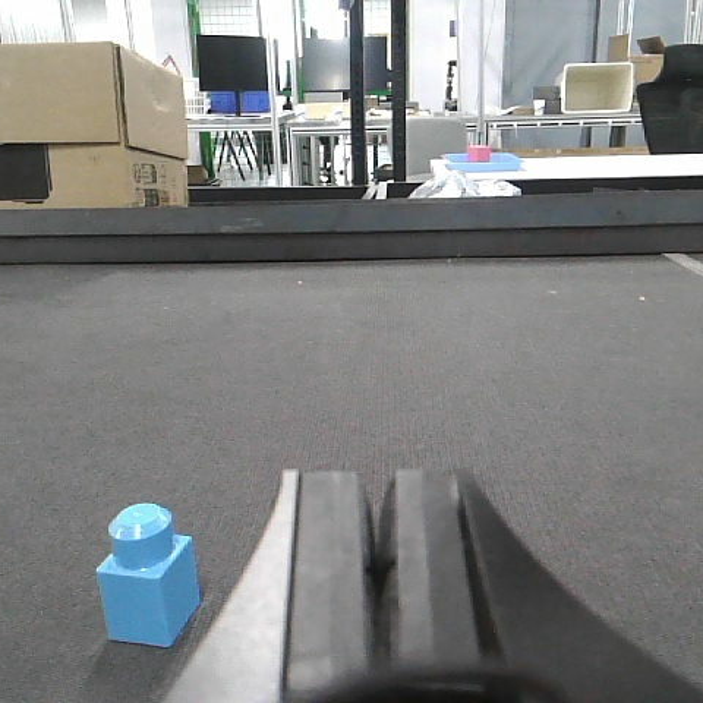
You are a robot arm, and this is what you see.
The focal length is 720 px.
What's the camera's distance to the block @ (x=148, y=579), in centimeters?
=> 31.8 centimeters
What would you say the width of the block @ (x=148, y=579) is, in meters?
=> 0.046 meters
